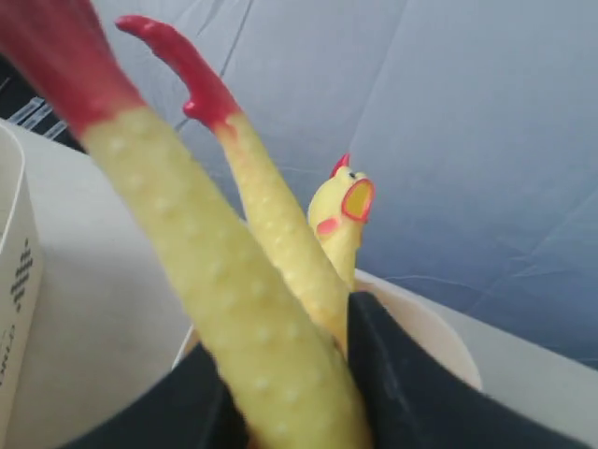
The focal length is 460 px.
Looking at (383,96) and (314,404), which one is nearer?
(314,404)

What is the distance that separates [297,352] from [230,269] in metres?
0.017

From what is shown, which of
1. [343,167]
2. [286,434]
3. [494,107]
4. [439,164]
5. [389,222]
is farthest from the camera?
[389,222]

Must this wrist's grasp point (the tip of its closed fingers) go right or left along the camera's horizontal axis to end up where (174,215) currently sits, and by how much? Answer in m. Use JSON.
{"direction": "left", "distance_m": 0.021}

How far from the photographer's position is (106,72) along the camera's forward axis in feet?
0.242

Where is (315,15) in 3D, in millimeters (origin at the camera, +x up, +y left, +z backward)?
(179, -17, -439)

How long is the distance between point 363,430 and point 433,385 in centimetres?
1.6

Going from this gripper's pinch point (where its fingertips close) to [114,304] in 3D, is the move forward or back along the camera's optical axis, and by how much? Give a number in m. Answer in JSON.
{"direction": "forward", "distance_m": 0.287}

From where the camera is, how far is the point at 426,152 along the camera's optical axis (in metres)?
0.499

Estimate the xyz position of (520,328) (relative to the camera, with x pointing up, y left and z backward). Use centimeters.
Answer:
(-17.0, -30.6, -63.7)

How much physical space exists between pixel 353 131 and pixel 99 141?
458 mm

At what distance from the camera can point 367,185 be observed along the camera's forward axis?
30.6 centimetres

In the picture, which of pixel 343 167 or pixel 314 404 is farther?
pixel 343 167

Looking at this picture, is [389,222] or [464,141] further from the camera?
[389,222]

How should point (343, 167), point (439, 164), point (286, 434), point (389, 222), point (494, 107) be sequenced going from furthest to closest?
point (389, 222) → point (439, 164) → point (494, 107) → point (343, 167) → point (286, 434)

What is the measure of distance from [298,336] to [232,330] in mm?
11

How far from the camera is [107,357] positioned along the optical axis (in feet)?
1.240

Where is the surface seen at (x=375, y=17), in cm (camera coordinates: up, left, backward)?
(17.0, -7.0, -42.0)

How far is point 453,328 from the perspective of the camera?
0.473 meters

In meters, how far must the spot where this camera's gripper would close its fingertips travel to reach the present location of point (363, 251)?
0.536

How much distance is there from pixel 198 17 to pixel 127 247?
0.252m

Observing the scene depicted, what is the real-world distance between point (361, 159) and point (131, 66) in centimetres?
32.0

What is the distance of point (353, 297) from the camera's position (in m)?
0.113

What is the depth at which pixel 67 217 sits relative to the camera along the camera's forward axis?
0.452 metres

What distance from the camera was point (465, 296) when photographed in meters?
0.633

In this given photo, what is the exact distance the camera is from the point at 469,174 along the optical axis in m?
0.499

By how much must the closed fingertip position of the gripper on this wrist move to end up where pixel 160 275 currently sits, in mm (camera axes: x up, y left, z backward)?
(-33, 131, -316)
